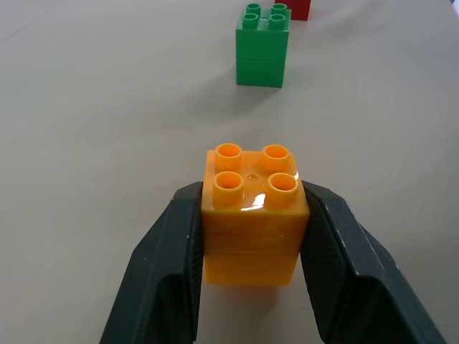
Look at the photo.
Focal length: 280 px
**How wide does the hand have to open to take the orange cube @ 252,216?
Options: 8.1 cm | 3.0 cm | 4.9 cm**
3.0 cm

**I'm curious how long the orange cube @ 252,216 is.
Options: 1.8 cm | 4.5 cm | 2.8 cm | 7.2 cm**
4.5 cm

